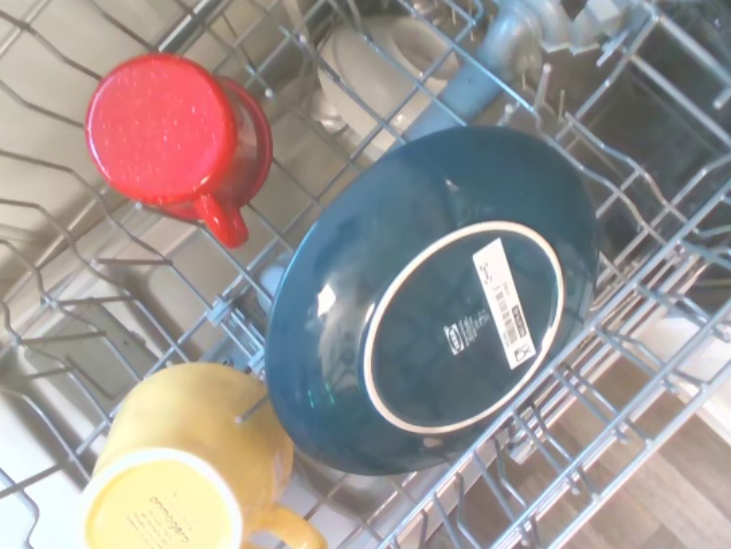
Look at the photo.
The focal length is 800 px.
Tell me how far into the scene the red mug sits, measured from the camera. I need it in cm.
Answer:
Approximately 42.6 centimeters.
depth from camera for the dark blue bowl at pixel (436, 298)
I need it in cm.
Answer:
I'd say 39.7 centimeters.
